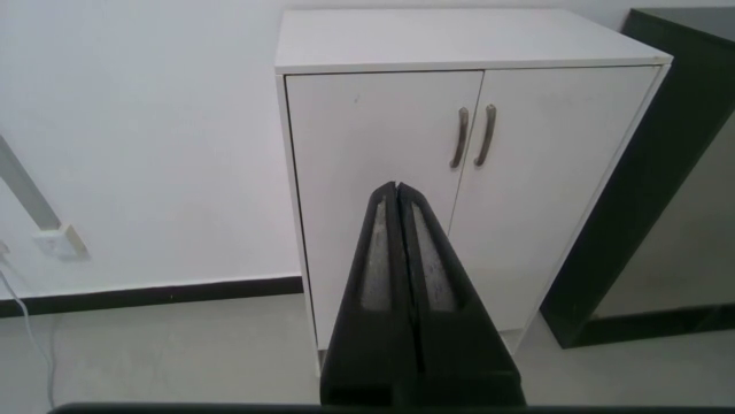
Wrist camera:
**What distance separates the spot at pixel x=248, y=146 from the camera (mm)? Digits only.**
835

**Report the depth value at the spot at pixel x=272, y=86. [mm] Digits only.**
755

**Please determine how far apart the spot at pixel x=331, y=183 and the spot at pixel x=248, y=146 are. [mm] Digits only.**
364

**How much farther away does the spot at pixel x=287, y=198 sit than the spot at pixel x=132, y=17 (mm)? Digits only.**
289

